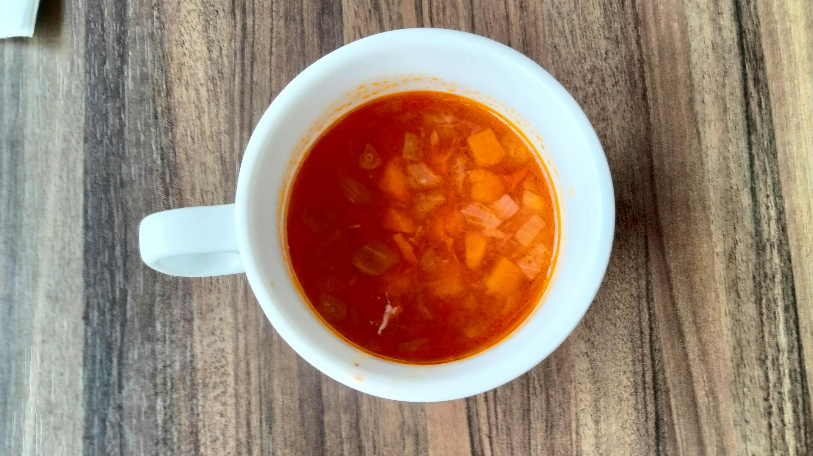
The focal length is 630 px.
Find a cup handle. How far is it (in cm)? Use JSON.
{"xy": [191, 241], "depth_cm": 18.0}
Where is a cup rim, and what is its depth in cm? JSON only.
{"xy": [336, 61], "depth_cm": 18.7}
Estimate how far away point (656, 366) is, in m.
0.227
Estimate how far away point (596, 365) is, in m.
0.228
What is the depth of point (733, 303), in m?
0.228
